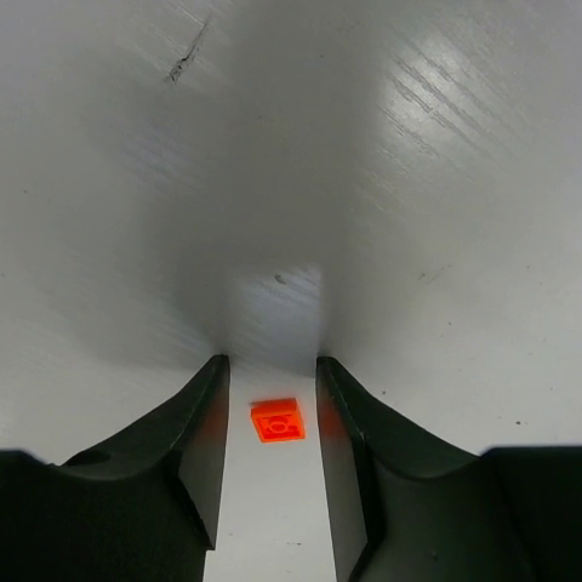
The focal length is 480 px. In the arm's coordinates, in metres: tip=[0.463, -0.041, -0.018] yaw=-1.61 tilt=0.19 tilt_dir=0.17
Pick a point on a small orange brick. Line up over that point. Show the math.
Small orange brick: pixel (278, 421)
Going straight down, the gripper lands at: (271, 366)
Offset right in the image ~ 0.002 m
Offset up in the image ~ -0.024 m
Image right, in the arm's axes = (cos(yaw), sin(yaw)) = (cos(-1.61), sin(-1.61)) = (-0.039, -0.999)
Image up, in the arm's axes = (-sin(yaw), cos(yaw)) = (0.999, -0.039)
Move = offset right * image right + offset up * image up = 0.002 * (-0.039, -0.999) + (-0.024) * (0.999, -0.039) = (-0.024, -0.001) m
Goal = tip + move = (0.463, -0.041) + (-0.024, -0.001) = (0.439, -0.042) m
Distance to move = sqrt((-0.024)**2 + (-0.001)**2) = 0.024 m
Already lined up (within 0.02 m)? 0.024 >= 0.02, so no
